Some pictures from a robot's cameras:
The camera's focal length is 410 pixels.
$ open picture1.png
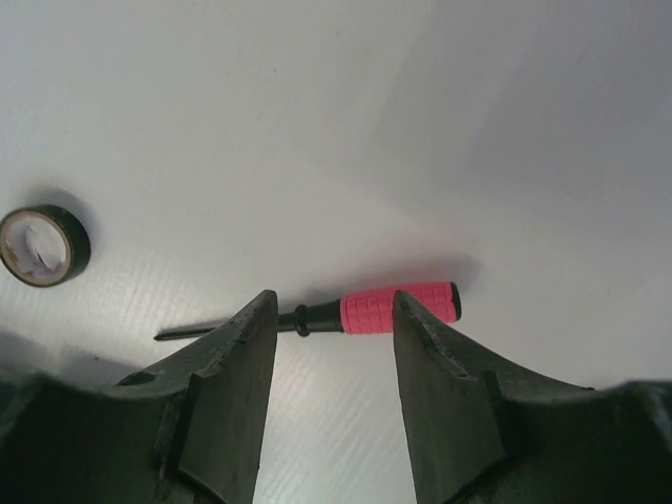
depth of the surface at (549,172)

Estimated at 18.6 cm.

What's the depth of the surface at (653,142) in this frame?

Depth: 17.9 cm.

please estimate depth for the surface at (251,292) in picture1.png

I'd say 21.3 cm.

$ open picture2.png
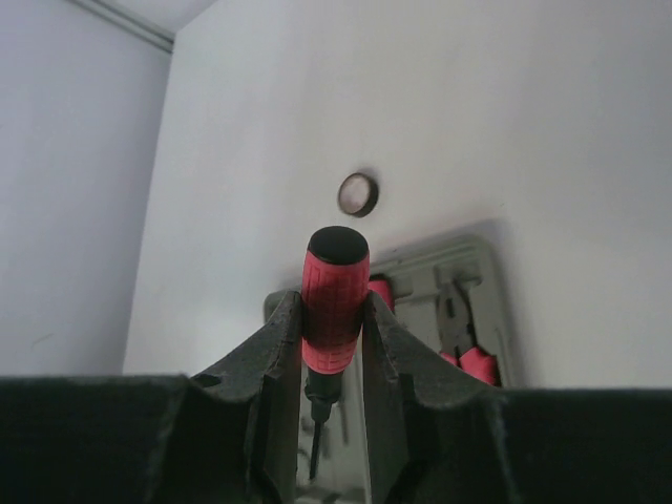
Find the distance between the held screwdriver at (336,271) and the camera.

The depth is 12.1 cm.

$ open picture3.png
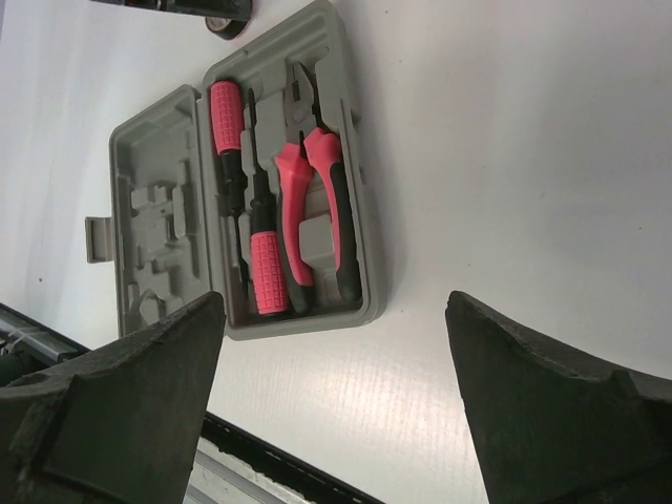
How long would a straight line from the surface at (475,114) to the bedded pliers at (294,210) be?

Close to 11.8 cm.

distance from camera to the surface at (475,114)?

I'd say 22.0 cm.

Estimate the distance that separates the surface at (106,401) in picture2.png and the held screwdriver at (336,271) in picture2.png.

Best guess: 9.0 cm.

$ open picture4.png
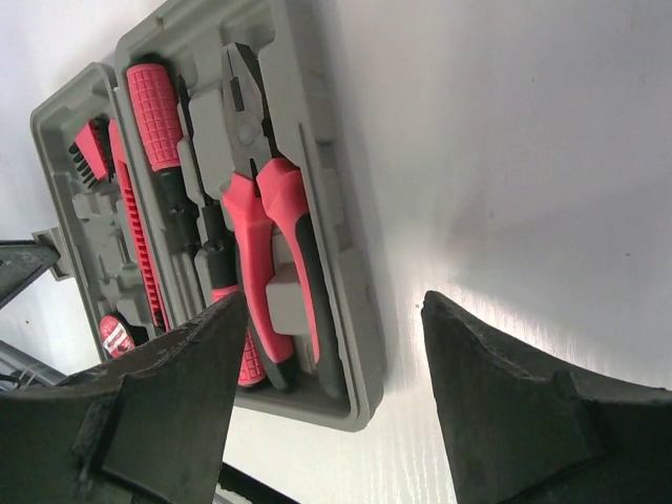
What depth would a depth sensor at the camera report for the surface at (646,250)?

12.1 cm.

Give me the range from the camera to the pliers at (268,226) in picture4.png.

Approximately 18.6 cm.

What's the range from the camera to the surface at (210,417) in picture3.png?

The camera is 32.1 cm from the surface at (210,417) in picture3.png.

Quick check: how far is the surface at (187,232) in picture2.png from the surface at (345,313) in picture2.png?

Around 55.6 cm, point to point.

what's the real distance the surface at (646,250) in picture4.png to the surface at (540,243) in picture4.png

Roughly 2.9 cm in a straight line.

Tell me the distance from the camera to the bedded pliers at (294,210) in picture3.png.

Estimated at 25.8 cm.

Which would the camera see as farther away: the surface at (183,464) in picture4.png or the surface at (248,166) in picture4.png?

I'd go with the surface at (248,166) in picture4.png.

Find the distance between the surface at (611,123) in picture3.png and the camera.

The depth is 18.6 cm.

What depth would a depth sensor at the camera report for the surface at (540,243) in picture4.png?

Close to 13.7 cm.

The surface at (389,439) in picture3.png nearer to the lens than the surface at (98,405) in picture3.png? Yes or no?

no

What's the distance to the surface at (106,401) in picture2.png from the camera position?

The camera is 3.3 cm from the surface at (106,401) in picture2.png.

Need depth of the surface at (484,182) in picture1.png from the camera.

Close to 18.9 cm.

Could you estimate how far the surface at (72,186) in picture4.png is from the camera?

It's roughly 30.0 cm from the lens.

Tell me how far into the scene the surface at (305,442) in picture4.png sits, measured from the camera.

23.3 cm.

